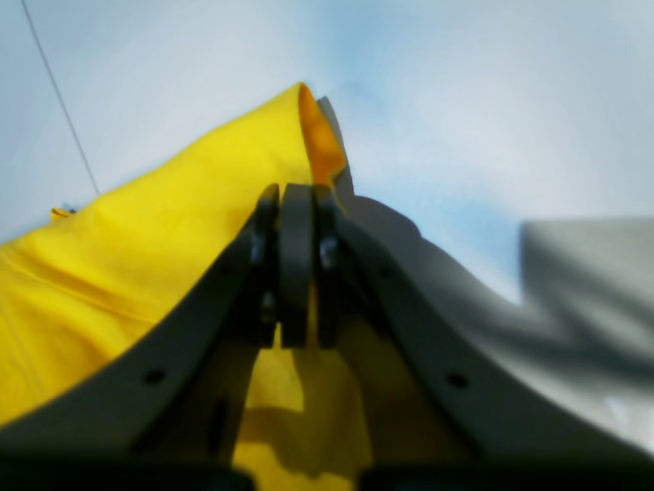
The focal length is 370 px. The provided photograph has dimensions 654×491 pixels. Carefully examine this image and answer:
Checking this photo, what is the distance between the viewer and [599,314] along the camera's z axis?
101 mm

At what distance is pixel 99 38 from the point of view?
17.1 cm

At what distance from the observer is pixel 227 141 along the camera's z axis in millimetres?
138

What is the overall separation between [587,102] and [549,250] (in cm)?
3.9

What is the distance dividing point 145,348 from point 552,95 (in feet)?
0.375

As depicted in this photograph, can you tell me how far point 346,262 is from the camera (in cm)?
8.9

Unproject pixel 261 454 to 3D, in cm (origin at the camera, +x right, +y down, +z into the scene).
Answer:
(-2.6, 8.2, 14.5)

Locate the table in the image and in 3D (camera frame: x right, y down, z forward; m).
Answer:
(480, 102), at (0.043, -0.041, 0.109)

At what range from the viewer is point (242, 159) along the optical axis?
0.134 meters

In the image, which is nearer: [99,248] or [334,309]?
[334,309]

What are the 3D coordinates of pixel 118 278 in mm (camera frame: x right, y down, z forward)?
(-98, 16, 169)

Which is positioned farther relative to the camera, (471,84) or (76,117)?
(76,117)

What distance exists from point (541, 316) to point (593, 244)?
0.076ft

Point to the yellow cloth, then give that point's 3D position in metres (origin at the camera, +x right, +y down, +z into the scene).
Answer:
(139, 260), at (-0.085, 0.007, 0.165)

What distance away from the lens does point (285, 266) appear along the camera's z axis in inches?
3.51

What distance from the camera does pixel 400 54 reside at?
0.383 feet

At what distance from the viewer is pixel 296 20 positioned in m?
0.130

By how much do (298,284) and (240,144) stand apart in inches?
2.71
